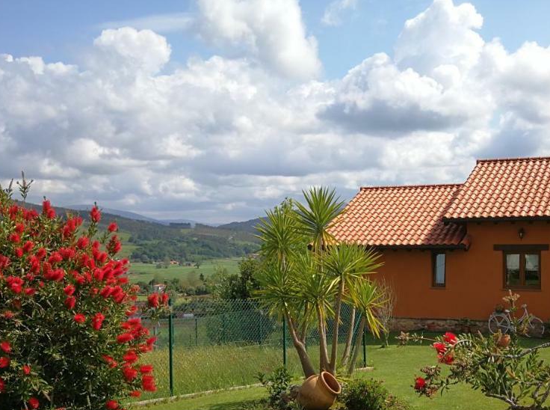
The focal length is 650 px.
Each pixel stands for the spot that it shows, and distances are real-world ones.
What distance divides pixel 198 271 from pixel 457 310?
36.5 meters

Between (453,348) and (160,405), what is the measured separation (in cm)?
838

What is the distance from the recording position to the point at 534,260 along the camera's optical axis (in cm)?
1856

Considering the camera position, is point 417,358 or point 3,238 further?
point 417,358

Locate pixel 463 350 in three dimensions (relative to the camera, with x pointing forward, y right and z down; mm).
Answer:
(3584, 1075, 828)

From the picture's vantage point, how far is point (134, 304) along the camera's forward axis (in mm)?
7486

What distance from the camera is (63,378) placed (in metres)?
6.59

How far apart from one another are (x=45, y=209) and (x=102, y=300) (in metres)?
1.27

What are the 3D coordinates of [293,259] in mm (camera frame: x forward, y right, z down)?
(10808, 311, 920)

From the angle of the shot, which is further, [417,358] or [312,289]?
[417,358]

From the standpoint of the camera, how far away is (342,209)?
11142 mm

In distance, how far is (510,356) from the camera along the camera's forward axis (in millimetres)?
3426

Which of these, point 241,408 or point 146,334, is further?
point 241,408

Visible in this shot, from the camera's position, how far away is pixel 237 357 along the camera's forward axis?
13556 millimetres

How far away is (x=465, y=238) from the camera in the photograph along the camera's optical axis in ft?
64.0

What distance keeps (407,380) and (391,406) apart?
290 centimetres

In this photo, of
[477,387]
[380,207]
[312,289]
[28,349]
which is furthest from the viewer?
[380,207]

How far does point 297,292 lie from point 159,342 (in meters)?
4.22

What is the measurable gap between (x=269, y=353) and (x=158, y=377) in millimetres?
2773

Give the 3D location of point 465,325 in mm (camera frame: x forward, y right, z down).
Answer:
(19206, 5794, 3653)

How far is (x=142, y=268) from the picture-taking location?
62151mm

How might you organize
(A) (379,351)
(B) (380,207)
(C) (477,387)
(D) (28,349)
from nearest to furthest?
(C) (477,387) → (D) (28,349) → (A) (379,351) → (B) (380,207)

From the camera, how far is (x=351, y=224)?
22.5 meters
